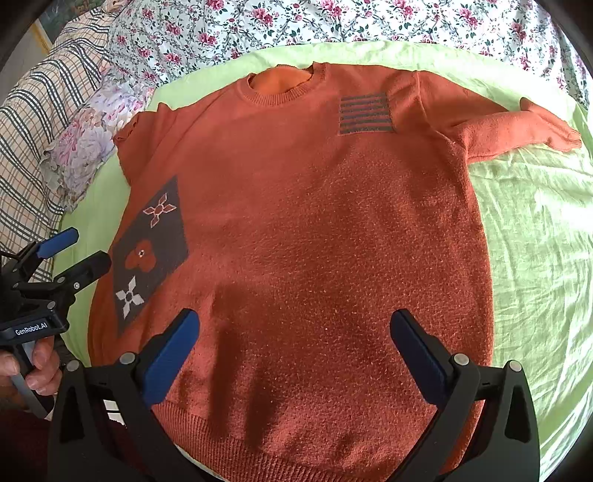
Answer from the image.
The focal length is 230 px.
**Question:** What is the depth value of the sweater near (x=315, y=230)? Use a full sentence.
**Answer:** The picture puts the sweater near (x=315, y=230) at a depth of 21.0 cm.

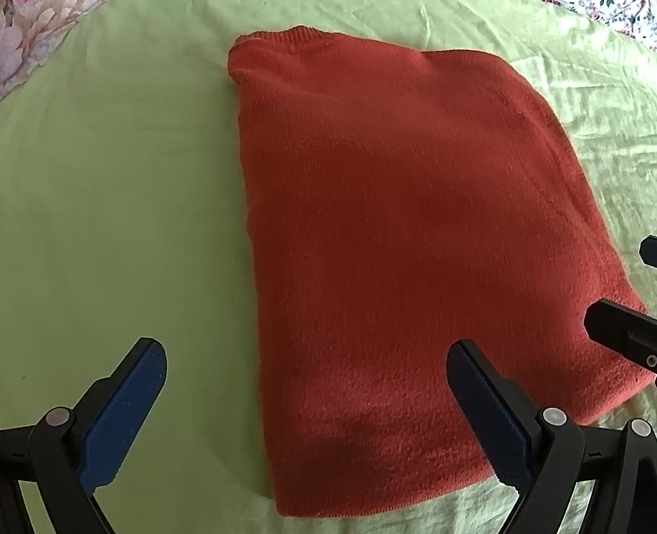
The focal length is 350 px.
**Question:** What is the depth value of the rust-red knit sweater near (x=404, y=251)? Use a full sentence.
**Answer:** The picture puts the rust-red knit sweater near (x=404, y=251) at a depth of 16.3 cm.

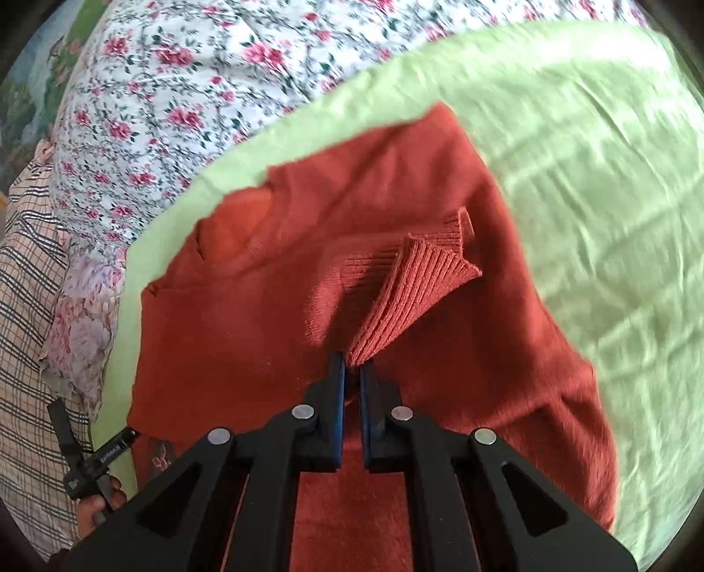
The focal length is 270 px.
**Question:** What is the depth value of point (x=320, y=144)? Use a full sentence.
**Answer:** The picture puts point (x=320, y=144) at a depth of 25.4 cm.

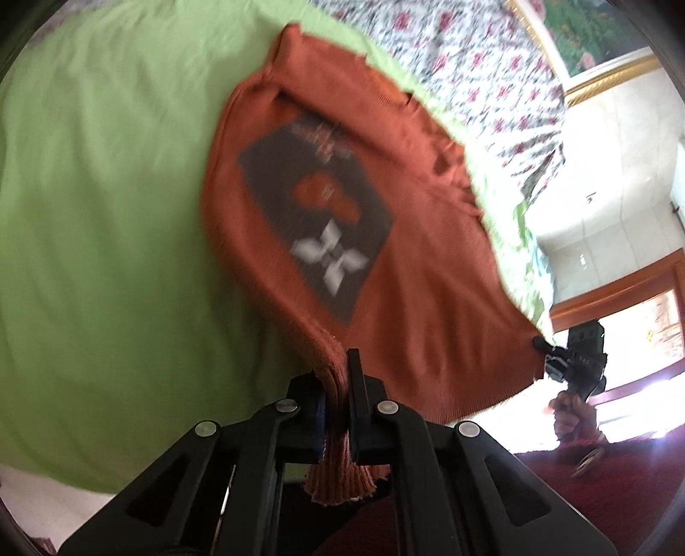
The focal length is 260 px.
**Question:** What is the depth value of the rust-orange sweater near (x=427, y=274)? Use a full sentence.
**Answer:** The picture puts the rust-orange sweater near (x=427, y=274) at a depth of 28.6 cm.

